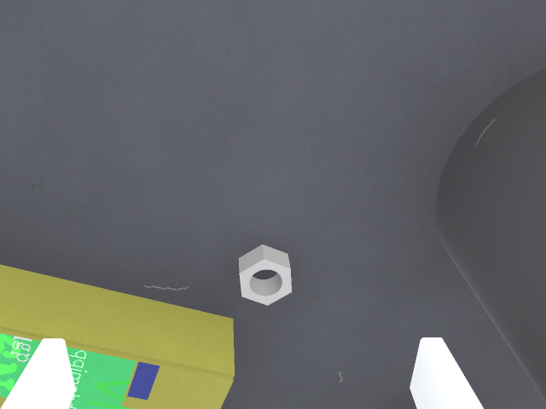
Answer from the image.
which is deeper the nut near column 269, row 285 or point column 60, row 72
nut near column 269, row 285

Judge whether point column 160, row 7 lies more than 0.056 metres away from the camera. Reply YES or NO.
YES

